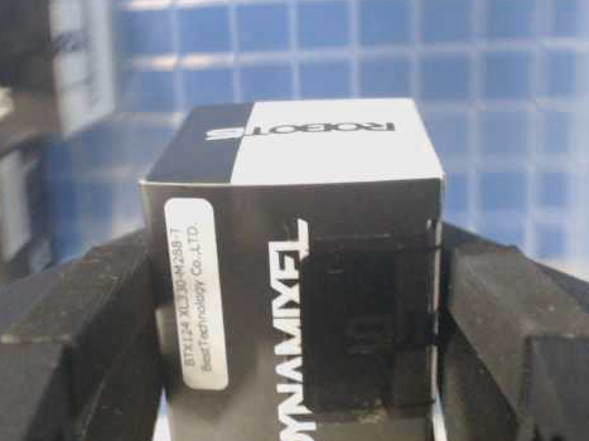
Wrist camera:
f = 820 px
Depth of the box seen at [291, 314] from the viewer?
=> 0.130 metres
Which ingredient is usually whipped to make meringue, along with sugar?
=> Egg whites
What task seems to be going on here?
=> A gripper seems to be grasping or picking up a small box.
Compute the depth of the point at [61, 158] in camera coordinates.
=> 0.321 metres
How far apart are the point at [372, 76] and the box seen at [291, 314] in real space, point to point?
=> 0.190 metres
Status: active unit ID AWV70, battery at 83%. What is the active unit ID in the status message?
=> AWV70
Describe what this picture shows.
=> A black and white box with a white label sits between two black gripper fingers, with a blue tiled surface behind it.
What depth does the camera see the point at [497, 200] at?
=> 0.316 metres
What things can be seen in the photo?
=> A labelled box, black gripper fingers, a blue tiled surface, blurry dark objects
